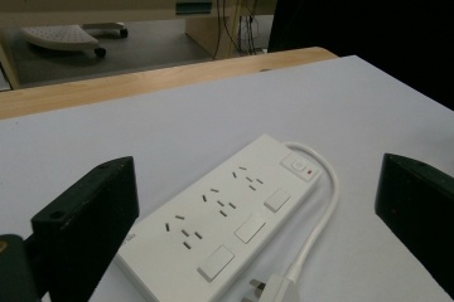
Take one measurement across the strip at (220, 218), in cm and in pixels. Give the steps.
Actual size ≈ 8.4 cm
Edge pixels: (189, 187), (254, 251)
Apparent size = √((254 − 189)² + (251 − 187)²) = 91 px
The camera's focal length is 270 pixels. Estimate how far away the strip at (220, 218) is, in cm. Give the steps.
Distance from the camera = focal length × actual size ÷ apparent size = 270 × 8.4 ÷ 91 = 24.9 cm
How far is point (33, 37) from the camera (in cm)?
152.5
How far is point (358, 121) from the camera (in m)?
0.44
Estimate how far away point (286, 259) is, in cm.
25.1
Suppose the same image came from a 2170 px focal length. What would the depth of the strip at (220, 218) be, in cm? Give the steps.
Distance from the camera = focal length × actual size ÷ apparent size = 2170 × 8.4 ÷ 91 = 200.3 cm
